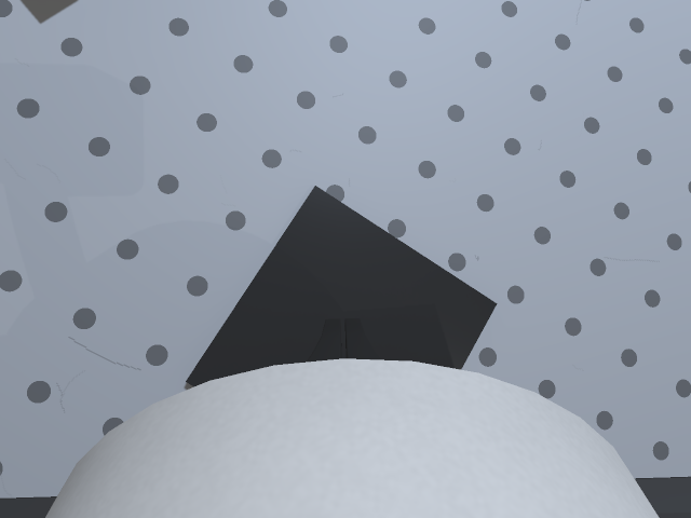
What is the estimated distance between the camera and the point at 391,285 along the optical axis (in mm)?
138

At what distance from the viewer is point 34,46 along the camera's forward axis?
133 mm

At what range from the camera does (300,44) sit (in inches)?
5.73

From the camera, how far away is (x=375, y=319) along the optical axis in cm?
13.7

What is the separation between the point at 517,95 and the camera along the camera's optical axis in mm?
155

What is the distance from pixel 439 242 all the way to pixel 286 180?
5.2cm

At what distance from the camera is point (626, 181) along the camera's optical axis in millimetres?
158

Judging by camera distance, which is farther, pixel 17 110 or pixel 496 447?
pixel 17 110

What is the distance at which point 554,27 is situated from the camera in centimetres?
16.1

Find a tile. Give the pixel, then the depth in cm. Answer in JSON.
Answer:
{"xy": [342, 284], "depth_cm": 13.6}

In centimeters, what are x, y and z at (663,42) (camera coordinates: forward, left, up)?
(16.7, -11.7, 8.0)

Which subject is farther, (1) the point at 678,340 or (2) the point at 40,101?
(1) the point at 678,340

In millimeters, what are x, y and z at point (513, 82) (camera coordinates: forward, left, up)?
(156, -58, 60)

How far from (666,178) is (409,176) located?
0.094 metres

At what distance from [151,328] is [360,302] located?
2.38 inches

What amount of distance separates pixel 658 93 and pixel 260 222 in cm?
14.9

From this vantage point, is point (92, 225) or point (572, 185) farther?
point (572, 185)

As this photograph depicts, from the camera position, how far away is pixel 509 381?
144 mm
